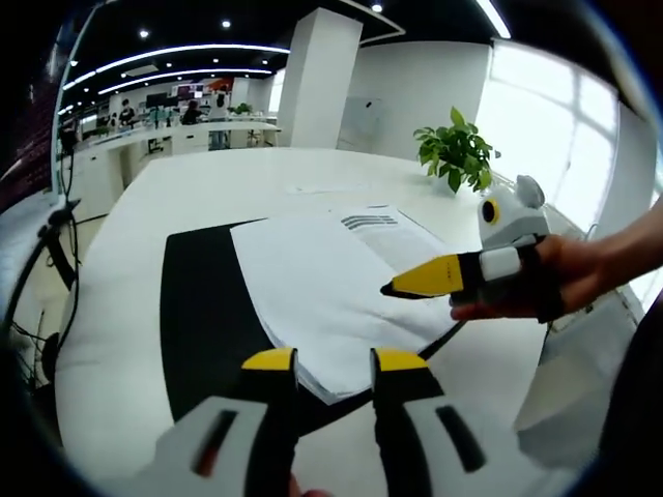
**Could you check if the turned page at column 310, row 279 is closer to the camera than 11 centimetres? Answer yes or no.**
No

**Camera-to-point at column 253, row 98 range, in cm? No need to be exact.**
From the lens, the point at column 253, row 98 is about 571 centimetres away.

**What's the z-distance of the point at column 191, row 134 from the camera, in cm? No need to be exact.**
The range from the camera to the point at column 191, row 134 is 156 centimetres.

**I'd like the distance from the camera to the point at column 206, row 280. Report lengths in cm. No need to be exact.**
Looking through the camera, the point at column 206, row 280 is about 23 centimetres away.

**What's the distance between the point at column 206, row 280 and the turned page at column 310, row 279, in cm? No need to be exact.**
The point at column 206, row 280 and the turned page at column 310, row 279 sit about 13 centimetres from each other.

